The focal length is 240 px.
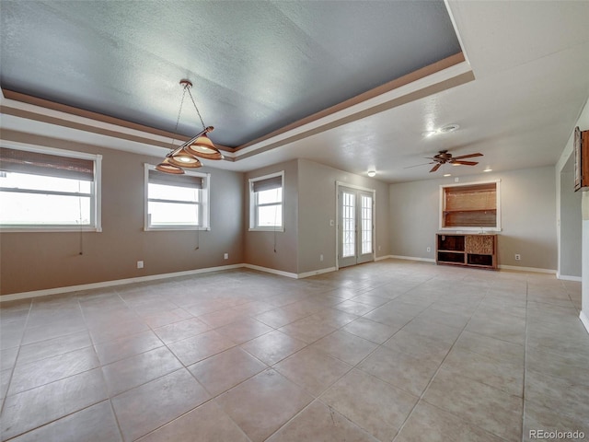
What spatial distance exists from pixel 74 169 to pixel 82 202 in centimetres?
55

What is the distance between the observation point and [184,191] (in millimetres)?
5457

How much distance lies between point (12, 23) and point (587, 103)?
569cm

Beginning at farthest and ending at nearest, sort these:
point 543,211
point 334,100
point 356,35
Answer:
1. point 543,211
2. point 334,100
3. point 356,35

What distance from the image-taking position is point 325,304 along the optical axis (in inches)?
134

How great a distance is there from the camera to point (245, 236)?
641 centimetres

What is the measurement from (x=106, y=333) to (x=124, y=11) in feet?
9.81

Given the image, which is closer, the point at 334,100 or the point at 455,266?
the point at 334,100

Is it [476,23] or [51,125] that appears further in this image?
[51,125]

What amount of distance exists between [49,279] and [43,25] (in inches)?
142

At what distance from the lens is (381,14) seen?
1.97 m

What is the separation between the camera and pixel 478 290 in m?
4.11

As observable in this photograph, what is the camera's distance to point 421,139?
397cm

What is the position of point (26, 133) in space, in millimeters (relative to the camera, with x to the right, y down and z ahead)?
(-4106, -1331, 3682)

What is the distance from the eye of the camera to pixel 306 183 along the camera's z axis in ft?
17.3

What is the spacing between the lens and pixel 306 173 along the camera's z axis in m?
5.26

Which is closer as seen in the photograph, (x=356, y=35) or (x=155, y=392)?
(x=155, y=392)

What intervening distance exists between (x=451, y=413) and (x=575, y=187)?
274 centimetres

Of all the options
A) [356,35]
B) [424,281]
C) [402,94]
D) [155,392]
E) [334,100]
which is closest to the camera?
[155,392]

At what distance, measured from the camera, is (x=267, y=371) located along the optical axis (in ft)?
6.14

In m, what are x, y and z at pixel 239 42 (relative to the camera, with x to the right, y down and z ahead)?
(-0.52, -1.69, 2.29)

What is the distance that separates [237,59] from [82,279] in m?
4.38

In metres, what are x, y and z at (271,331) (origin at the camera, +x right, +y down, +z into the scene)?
(-0.24, 1.17, 2.56)
